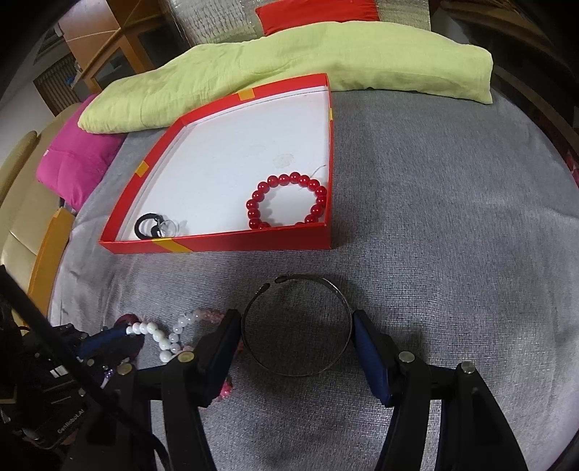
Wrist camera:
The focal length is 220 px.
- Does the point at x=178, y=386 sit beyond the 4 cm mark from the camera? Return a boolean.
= True
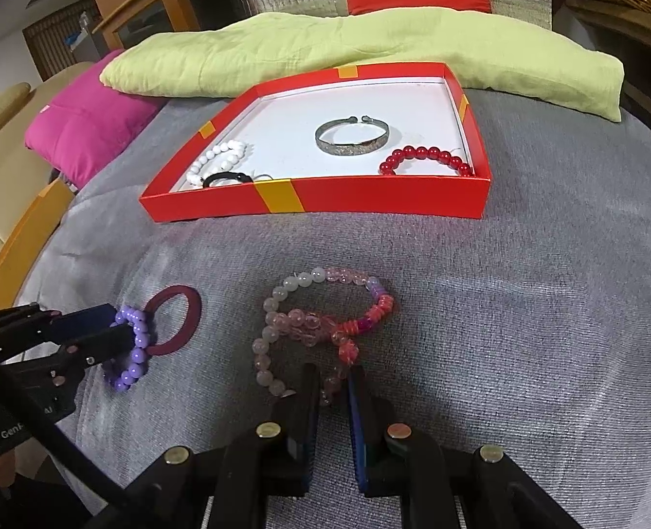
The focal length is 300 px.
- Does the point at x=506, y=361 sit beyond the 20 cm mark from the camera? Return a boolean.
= False
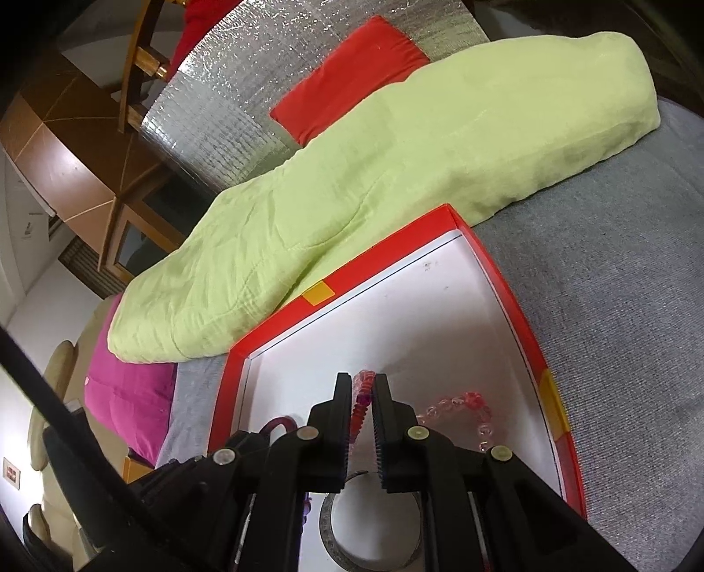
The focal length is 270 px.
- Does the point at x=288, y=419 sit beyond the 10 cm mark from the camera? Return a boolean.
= True
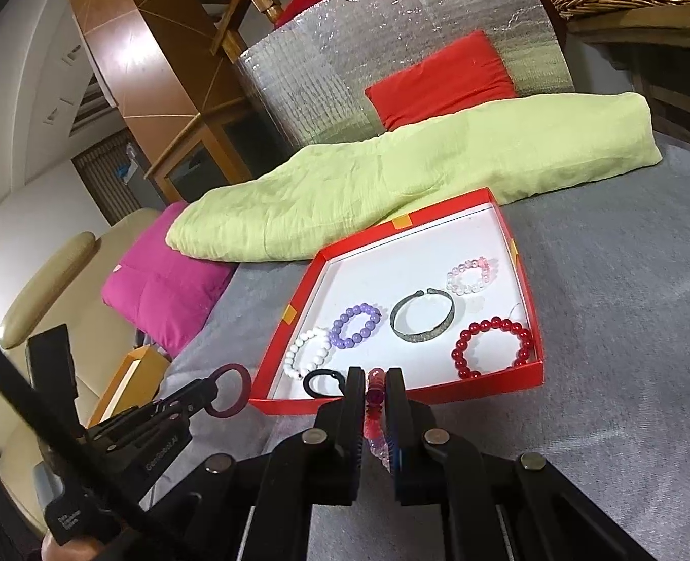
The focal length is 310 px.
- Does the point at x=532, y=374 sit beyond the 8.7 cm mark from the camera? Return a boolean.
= True
